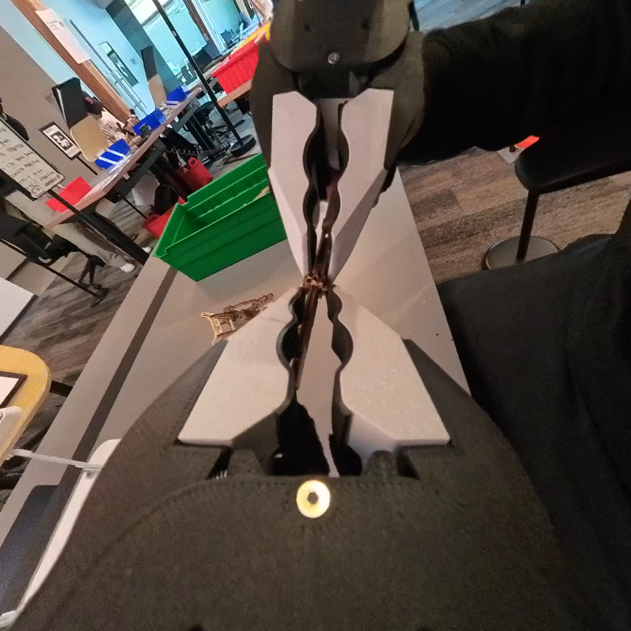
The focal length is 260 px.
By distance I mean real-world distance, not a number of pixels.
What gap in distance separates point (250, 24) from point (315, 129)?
671.8cm

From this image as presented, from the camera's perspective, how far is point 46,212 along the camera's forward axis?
214.1cm

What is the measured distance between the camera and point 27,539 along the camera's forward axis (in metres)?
0.391

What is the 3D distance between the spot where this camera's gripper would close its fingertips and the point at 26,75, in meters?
7.313

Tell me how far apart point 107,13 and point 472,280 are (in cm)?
770.5

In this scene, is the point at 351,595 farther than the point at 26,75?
No

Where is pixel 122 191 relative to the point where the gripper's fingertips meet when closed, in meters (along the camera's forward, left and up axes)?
(1.899, 1.493, 0.948)

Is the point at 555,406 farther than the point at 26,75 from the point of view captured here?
No

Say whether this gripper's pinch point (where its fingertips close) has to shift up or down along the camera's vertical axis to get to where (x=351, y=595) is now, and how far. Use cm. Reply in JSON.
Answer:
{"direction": "down", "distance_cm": 5.7}

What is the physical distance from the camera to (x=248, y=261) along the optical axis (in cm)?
55.6

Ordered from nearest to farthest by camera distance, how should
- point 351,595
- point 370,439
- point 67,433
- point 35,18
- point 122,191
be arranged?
point 351,595
point 370,439
point 67,433
point 122,191
point 35,18

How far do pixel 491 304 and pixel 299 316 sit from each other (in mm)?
269

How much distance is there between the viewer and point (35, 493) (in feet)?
1.451

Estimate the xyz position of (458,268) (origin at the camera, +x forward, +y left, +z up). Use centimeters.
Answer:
(113.1, -61.2, 20.3)

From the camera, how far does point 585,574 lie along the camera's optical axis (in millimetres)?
169

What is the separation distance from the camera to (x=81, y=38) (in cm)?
422.5

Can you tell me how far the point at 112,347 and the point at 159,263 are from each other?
27.1cm

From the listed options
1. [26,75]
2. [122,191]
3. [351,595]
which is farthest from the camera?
[26,75]

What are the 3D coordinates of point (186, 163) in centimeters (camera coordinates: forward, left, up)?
(342.4, 167.3, 197.0)

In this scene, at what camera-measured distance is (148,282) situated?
72.5 cm

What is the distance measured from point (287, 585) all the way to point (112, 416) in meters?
0.569

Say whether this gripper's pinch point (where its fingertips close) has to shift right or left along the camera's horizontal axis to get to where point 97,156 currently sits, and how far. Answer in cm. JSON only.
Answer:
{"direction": "left", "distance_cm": 181.4}

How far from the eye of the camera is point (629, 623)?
0.499 ft

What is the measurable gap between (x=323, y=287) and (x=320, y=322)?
242mm

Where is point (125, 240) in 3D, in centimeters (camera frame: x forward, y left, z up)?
(230.0, 165.2, 65.2)

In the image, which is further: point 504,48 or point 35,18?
point 35,18

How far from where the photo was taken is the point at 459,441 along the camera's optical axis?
0.206ft
